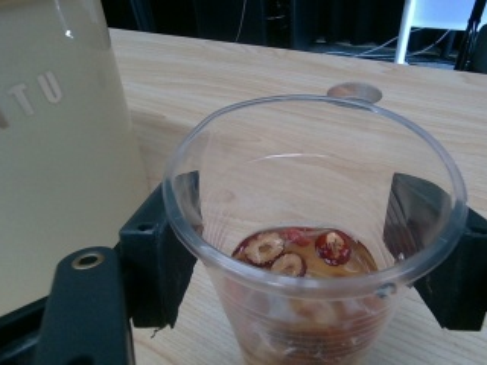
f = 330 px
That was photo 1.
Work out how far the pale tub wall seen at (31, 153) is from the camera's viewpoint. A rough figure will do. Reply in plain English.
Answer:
The distance from the camera to the pale tub wall seen at (31, 153) is 13 cm.
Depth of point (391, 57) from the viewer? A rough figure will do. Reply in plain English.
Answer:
Measured from the camera, point (391, 57) is 174 cm away.
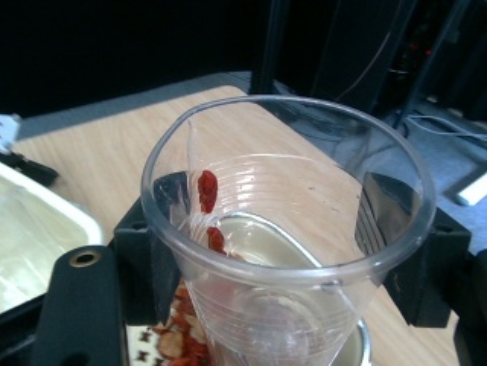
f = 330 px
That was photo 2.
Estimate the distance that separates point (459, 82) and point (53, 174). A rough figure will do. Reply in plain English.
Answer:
Point (459, 82) and point (53, 174) are 207 cm apart.
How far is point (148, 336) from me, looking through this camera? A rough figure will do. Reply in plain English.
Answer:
The range from the camera to point (148, 336) is 21 cm.
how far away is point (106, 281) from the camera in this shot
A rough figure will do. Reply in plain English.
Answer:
In camera coordinates, point (106, 281) has a depth of 6 cm.
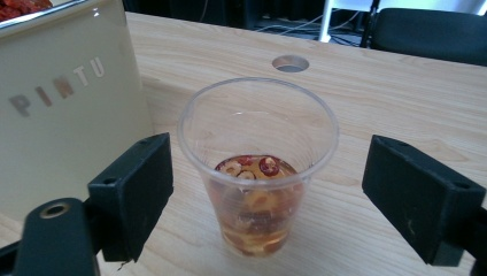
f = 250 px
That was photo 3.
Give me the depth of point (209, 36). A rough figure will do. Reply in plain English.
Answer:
The camera sees point (209, 36) at a depth of 41 cm.
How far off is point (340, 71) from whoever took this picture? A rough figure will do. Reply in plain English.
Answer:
Looking through the camera, point (340, 71) is about 32 cm away.
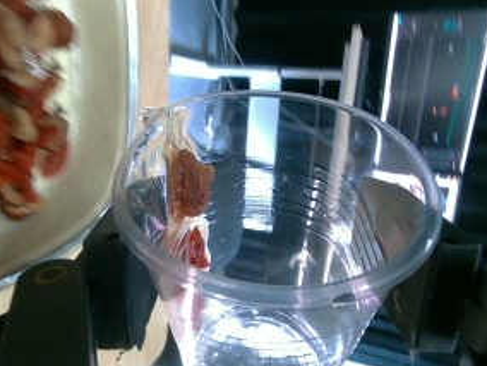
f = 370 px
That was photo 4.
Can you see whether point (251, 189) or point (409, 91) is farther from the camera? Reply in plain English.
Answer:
Seen from the camera, of point (251, 189) and point (409, 91) the further one is point (409, 91).
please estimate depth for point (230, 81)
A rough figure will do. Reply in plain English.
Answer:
The photo places point (230, 81) at a depth of 203 cm.
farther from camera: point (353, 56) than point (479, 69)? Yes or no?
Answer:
no
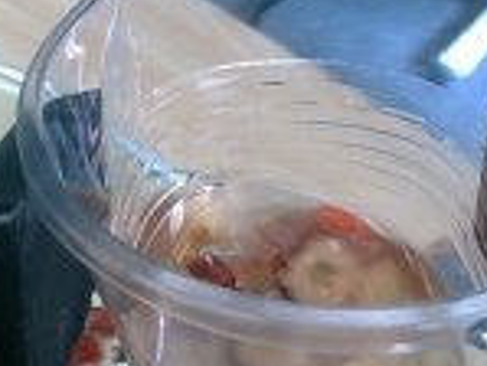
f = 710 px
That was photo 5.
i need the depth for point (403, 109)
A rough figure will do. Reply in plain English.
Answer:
In camera coordinates, point (403, 109) has a depth of 14 cm.
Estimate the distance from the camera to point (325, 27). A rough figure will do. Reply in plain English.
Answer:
The estimated depth of point (325, 27) from the camera is 13 cm.
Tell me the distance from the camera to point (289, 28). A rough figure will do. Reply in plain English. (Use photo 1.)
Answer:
The scene depth at point (289, 28) is 158 cm.
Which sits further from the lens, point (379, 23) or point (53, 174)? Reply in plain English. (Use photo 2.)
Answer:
Depth comparison of point (53, 174) and point (379, 23): the farther is point (379, 23).
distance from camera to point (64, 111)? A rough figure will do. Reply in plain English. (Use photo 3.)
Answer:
The distance between the lens and point (64, 111) is 14 cm.
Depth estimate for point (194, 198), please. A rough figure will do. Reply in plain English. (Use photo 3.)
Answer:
Point (194, 198) appears at a camera distance of 19 cm.
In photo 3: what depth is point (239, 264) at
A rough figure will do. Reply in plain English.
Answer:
Measured from the camera, point (239, 264) is 16 cm away.
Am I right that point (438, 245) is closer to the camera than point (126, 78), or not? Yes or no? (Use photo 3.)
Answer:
yes
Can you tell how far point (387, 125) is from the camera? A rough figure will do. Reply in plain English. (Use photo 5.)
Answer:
Seen from the camera, point (387, 125) lies at a depth of 14 cm.
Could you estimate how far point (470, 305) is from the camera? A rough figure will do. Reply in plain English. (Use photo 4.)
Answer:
Along the camera's viewing axis, point (470, 305) is 7 cm out.
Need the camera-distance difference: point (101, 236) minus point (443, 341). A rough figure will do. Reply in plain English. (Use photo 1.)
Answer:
Compared with point (443, 341), point (101, 236) is farther from the lens by 4 cm.
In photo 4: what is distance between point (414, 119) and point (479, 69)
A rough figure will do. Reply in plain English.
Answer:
The distance from point (414, 119) to point (479, 69) is 29 cm.
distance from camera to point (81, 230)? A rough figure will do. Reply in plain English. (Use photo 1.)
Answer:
The depth of point (81, 230) is 16 cm.
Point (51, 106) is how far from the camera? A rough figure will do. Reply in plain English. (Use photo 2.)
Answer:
The photo places point (51, 106) at a depth of 119 cm.
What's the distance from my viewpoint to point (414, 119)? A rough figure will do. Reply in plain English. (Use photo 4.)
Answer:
Point (414, 119) has a depth from the camera of 166 cm.
